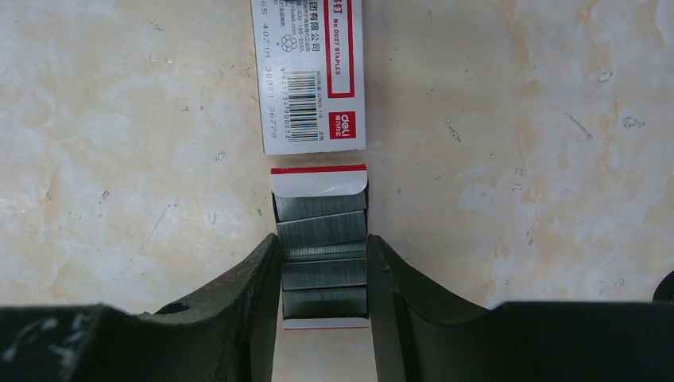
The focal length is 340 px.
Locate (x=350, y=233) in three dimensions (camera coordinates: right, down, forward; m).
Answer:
(0.005, 0.017, 0.143)

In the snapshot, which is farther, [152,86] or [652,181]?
[652,181]

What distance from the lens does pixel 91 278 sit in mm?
149

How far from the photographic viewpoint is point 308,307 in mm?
149

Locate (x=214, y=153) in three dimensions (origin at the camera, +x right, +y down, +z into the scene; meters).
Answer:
(-0.050, -0.016, 0.141)

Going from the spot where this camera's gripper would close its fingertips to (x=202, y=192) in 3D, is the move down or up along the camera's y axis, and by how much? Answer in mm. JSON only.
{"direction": "up", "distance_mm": 21}

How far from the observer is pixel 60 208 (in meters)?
0.141

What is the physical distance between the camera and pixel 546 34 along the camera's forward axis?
13.9cm

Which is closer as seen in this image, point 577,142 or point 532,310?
point 532,310

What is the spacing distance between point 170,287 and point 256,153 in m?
0.072

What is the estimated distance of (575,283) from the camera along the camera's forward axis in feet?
0.549

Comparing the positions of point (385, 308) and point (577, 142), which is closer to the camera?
point (385, 308)

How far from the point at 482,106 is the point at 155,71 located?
0.434 feet

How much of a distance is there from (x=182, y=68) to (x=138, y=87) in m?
0.019

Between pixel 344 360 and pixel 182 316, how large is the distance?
0.123 metres

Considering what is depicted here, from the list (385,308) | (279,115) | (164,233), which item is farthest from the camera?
(164,233)

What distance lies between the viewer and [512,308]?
0.035 meters

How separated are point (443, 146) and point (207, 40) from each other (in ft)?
0.342

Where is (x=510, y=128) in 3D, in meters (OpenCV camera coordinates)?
(0.075, -0.028, 0.147)

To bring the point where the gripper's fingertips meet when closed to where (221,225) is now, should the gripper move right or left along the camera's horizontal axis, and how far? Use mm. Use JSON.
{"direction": "left", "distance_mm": 46}

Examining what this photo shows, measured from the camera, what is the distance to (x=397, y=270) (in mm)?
100

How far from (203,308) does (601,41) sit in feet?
0.581

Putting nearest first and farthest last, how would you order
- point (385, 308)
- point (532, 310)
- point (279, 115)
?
point (532, 310) → point (385, 308) → point (279, 115)

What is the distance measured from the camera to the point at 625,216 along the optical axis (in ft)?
0.527

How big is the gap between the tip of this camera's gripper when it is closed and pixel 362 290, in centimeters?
2.7

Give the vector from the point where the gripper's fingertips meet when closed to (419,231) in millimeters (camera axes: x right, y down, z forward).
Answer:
(41, -3, 6)

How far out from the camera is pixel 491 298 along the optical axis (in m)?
0.166
